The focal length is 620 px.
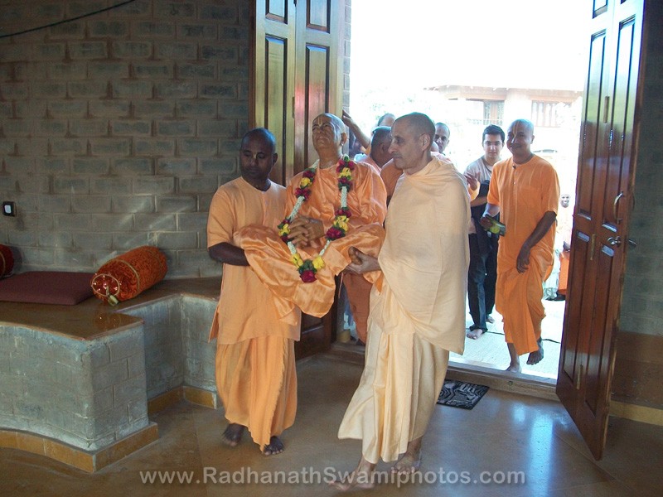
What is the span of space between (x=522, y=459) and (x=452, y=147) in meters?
11.8

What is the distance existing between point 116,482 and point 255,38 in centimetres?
317

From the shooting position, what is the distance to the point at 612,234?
383 centimetres

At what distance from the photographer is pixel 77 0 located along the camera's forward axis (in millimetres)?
5027

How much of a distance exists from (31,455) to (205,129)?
110 inches

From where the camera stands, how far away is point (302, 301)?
3.74 m

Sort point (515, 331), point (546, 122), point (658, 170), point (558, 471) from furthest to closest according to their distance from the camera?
point (546, 122) → point (515, 331) → point (658, 170) → point (558, 471)

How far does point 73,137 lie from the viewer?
513 cm

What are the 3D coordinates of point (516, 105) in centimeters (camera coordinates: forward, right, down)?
(1556, 467, -361)

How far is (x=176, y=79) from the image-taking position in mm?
5113

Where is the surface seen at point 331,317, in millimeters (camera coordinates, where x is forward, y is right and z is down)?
(5918, -4, 664)

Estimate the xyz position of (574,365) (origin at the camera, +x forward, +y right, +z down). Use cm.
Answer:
(437, 172, 83)

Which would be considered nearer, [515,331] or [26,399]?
[26,399]

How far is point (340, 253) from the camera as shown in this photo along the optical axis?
363 centimetres

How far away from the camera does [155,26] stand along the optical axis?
198 inches

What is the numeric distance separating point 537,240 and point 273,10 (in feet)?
9.86

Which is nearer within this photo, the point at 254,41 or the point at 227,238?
the point at 227,238

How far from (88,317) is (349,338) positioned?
2.74 metres

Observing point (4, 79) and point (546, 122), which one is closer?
point (4, 79)

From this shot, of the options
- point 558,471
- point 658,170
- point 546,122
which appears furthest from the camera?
point 546,122

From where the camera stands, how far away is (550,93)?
15555 millimetres

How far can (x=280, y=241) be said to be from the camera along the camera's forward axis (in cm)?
373

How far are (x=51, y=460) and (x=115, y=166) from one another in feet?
7.82
